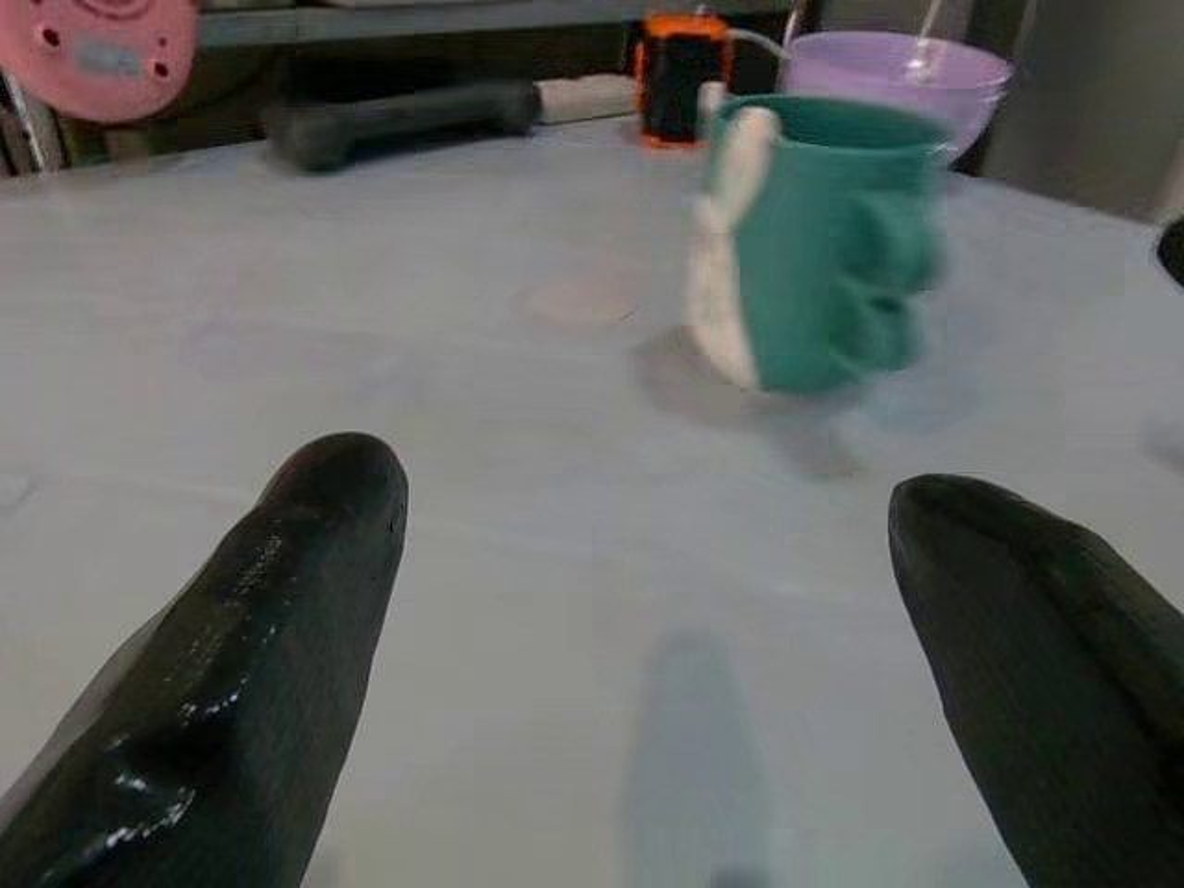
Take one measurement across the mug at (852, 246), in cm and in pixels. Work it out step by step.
True size ≈ 8.2 cm
Endpoints: (693, 234), (940, 253)
Apparent size = √((940 - 693)² + (253 - 234)²) = 248 px
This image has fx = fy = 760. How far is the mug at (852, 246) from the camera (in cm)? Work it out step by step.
Depth = focal length × true size / apparent size = 760 × 8.2 / 248 = 25.1 cm
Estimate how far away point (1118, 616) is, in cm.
6.6
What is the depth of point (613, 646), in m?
0.19
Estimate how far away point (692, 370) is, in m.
0.30
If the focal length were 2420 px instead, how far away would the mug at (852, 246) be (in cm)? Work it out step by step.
Depth = focal length × true size / apparent size = 2420 × 8.2 / 248 = 80.0 cm
